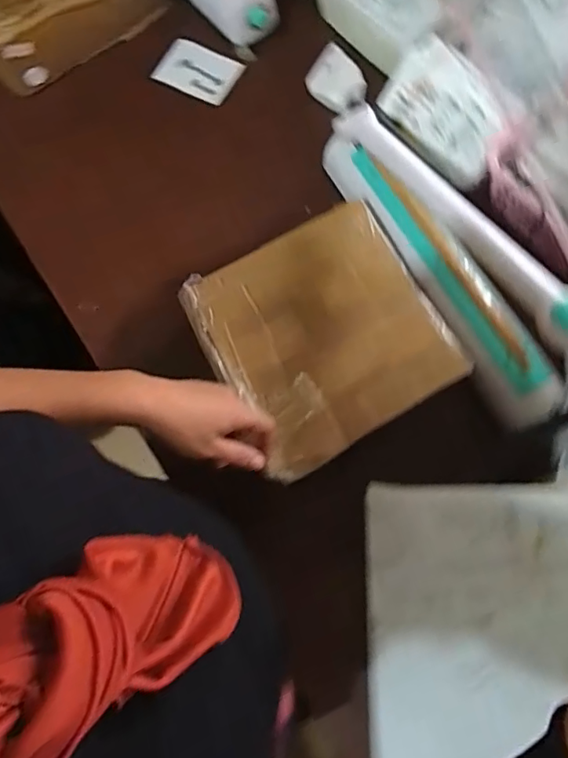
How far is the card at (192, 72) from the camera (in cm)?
75.2
